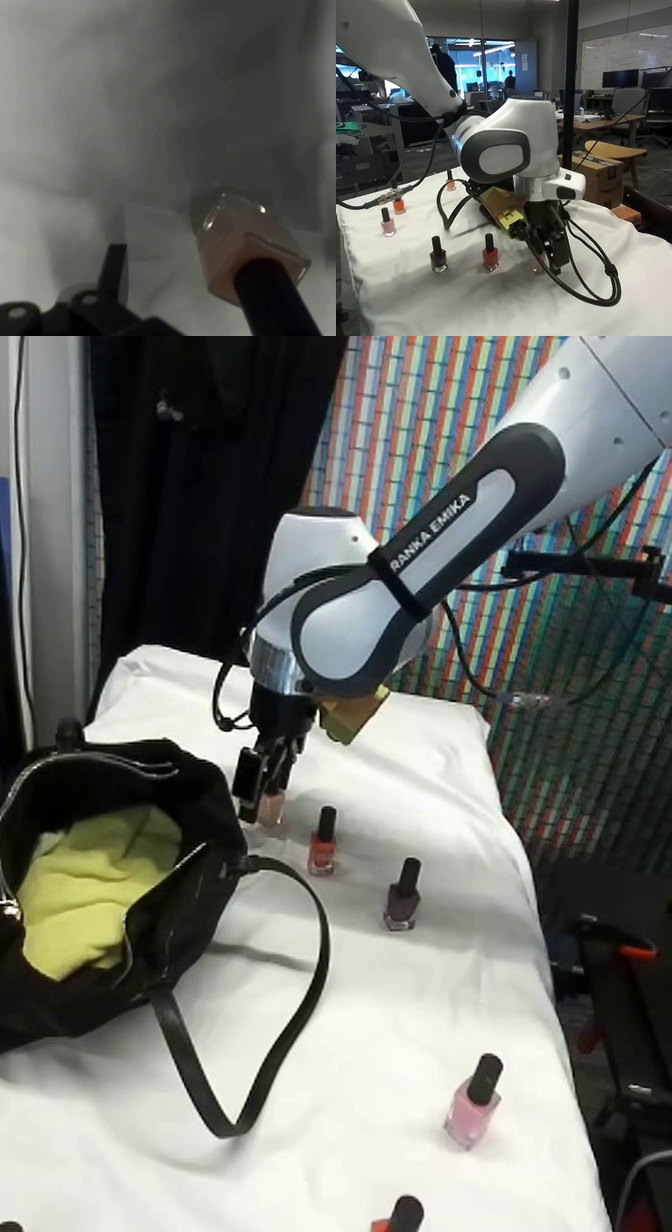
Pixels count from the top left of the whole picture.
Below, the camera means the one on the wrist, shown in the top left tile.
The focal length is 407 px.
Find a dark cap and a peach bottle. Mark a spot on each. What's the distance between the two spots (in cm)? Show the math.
Dark cap: at (273, 302), depth ≈ 12.1 cm
Peach bottle: at (239, 236), depth ≈ 14.0 cm
Difference in the image plane ≈ 1.9 cm
Depth difference = 14.0 − 12.1 = 1.9 cm
Total distance = √(difference in the image plane² + depth difference²) = √(1.9² + 1.9²) = 2.7 cm
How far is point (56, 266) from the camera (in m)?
0.180
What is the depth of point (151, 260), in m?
0.180
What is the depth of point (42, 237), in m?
0.174
